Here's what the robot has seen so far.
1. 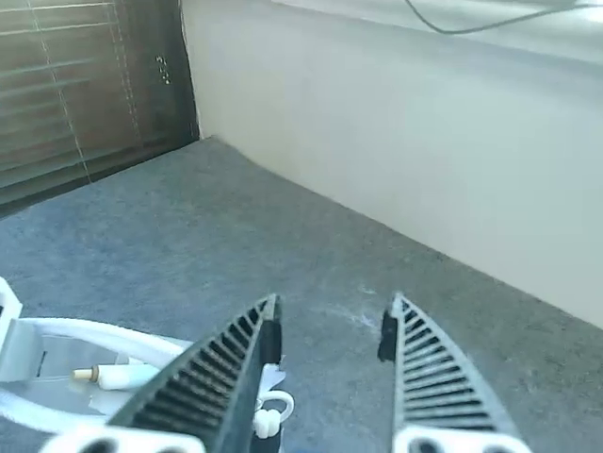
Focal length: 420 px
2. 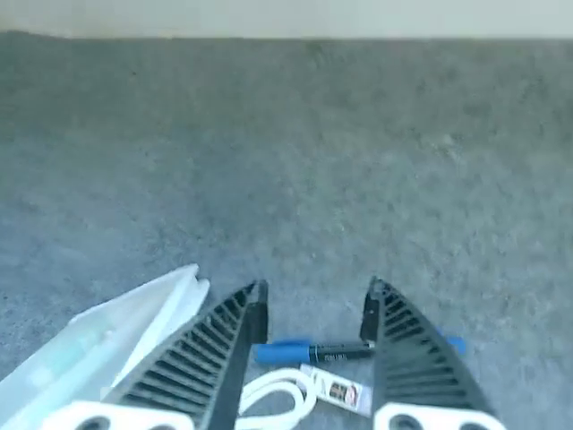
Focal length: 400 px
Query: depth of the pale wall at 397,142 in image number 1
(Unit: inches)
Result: 19.4 inches
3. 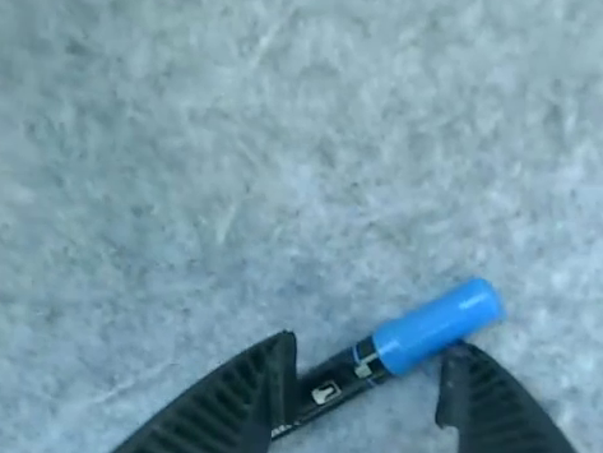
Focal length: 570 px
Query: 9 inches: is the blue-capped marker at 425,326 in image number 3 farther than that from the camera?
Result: no
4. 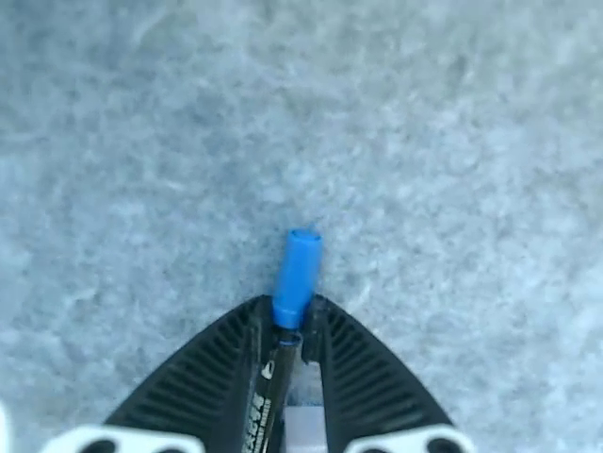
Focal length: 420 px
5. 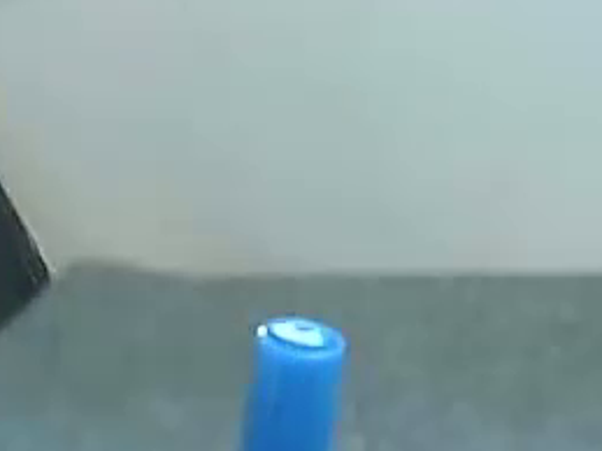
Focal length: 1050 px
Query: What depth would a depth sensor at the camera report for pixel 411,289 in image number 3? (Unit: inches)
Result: 4.7 inches
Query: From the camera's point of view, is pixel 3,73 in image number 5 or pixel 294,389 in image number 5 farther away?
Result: pixel 3,73 in image number 5
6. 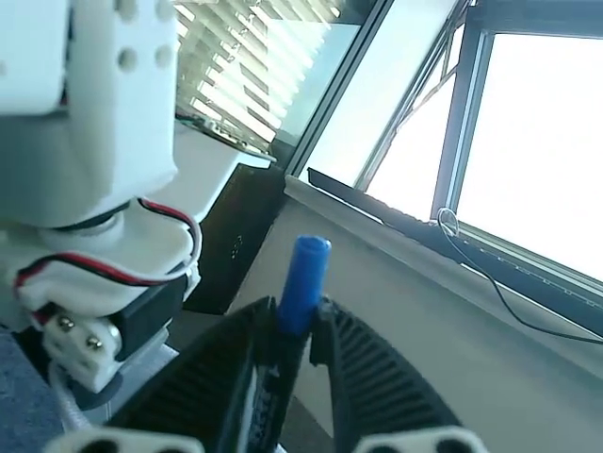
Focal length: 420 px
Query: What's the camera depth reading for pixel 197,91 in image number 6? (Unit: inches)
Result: 25.7 inches
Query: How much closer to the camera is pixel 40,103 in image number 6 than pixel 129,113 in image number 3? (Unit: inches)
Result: 1.7 inches
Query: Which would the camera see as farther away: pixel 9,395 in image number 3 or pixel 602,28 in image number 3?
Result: pixel 9,395 in image number 3
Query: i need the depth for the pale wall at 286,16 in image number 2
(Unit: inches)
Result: 15.0 inches
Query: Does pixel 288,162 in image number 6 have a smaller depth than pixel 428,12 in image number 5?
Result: no
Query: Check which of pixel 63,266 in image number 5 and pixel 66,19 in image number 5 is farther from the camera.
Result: pixel 63,266 in image number 5
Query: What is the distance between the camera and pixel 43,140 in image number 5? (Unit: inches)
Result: 29.3 inches
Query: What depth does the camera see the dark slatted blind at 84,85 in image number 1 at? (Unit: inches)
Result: 23.9 inches
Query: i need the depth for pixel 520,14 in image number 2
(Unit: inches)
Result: 12.8 inches
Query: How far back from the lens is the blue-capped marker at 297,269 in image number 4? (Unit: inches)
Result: 4.3 inches
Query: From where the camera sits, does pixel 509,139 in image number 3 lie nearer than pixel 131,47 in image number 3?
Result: yes
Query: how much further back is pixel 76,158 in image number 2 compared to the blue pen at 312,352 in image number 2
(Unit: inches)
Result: 5.5 inches
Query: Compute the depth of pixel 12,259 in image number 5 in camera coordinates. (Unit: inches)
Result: 31.7 inches
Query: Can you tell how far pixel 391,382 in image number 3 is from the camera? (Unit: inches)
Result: 4.9 inches
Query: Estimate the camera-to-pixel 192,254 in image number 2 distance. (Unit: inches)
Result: 13.4 inches
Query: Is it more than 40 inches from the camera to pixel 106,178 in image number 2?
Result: no
